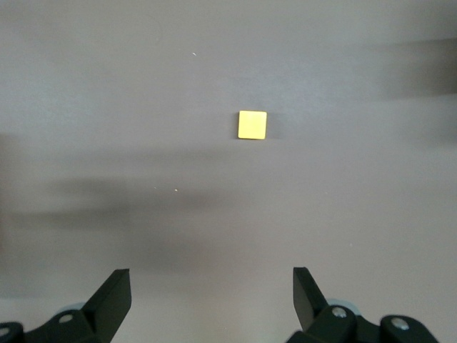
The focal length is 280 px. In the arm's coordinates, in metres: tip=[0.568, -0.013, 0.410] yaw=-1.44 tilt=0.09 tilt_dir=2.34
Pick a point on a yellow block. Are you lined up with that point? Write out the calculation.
Yellow block: at (253, 125)
Spot straight below the gripper: (237, 167)
Offset right in the picture ≈ 0.031 m
Offset up in the picture ≈ 0.086 m
Picture right, in the arm's axes = (cos(yaw), sin(yaw)) = (cos(-1.44), sin(-1.44)) = (0.130, -0.991)
Picture up, in the arm's axes = (-sin(yaw), cos(yaw)) = (0.991, 0.130)
Move = offset right × picture right + offset up × picture up = 0.031 × (0.130, -0.991) + 0.086 × (0.991, 0.130) = (0.089, -0.020) m
Goal = tip + move = (0.568, -0.013) + (0.089, -0.020) = (0.657, -0.033) m
Length of the move = √(0.089² + (-0.020)²) = 0.091 m
Lined up (within 0.02 m)? 0.091 ≥ 0.02, so no
